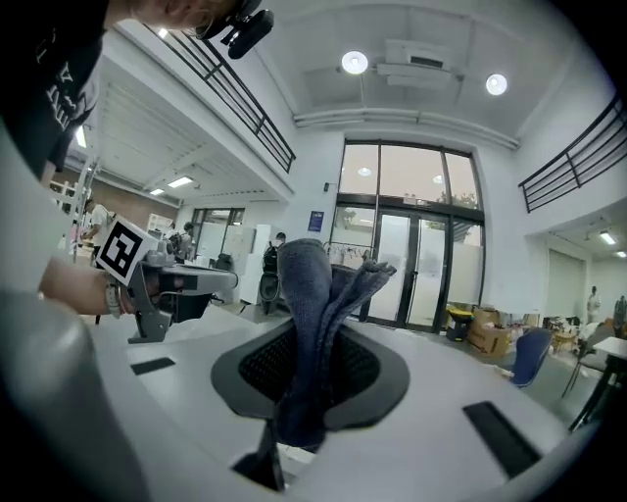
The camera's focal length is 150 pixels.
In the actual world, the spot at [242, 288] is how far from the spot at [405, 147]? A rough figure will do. 5.0 m.
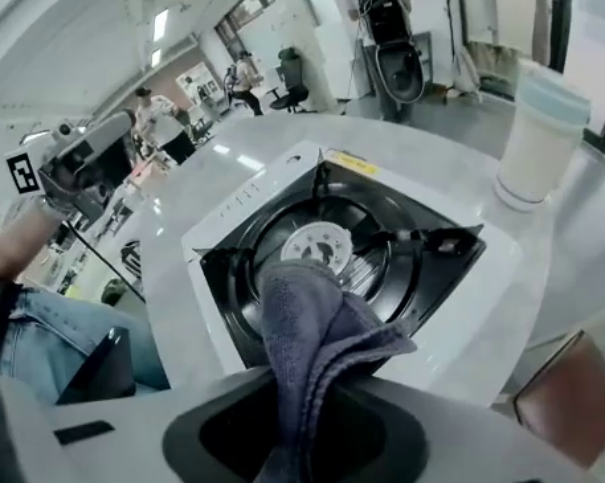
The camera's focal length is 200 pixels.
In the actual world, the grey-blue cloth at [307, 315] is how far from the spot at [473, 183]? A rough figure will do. 0.3 m.
